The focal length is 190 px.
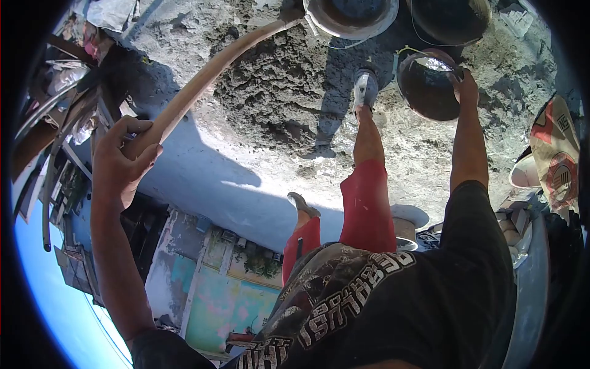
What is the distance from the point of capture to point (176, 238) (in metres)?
4.159

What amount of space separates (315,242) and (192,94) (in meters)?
0.670

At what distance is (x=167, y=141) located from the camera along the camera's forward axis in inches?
61.10

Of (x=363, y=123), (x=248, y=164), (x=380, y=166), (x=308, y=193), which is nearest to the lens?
(x=380, y=166)

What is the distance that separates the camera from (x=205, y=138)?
140.8cm

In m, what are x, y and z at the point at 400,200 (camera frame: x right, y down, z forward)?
(0.863, 0.153, 1.515)

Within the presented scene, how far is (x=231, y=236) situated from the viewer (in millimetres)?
4254

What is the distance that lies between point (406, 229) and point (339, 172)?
911mm

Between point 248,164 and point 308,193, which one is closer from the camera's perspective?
point 248,164

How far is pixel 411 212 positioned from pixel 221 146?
181.0 cm

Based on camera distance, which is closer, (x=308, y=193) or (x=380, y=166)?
(x=380, y=166)

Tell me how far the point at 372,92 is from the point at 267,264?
4496mm

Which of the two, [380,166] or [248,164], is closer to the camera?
[380,166]

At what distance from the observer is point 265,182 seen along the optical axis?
5.871 feet

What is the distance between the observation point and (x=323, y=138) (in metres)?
1.115

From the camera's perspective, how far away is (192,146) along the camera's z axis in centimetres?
155.8

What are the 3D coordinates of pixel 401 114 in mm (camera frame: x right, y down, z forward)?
(504, -349, 822)

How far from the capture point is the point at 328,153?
1.253m

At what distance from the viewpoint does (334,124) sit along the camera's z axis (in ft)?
3.232

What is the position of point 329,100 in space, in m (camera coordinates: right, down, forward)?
(0.139, -0.415, 0.893)

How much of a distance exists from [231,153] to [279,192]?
635mm

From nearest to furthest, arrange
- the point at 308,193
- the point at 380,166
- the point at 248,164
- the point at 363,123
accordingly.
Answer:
1. the point at 380,166
2. the point at 363,123
3. the point at 248,164
4. the point at 308,193

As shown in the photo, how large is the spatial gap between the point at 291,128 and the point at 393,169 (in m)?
0.740
